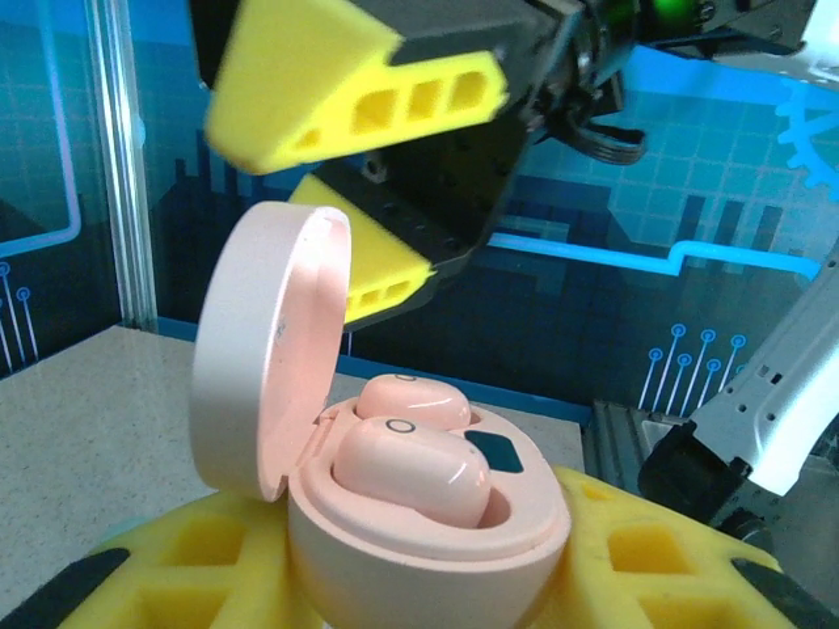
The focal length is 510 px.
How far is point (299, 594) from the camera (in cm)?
6.6
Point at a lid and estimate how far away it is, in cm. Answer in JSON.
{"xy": [283, 248], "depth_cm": 5.5}
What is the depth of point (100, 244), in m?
0.755
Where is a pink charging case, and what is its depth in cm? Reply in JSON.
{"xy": [376, 564], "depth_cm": 5.4}
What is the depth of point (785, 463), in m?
0.339
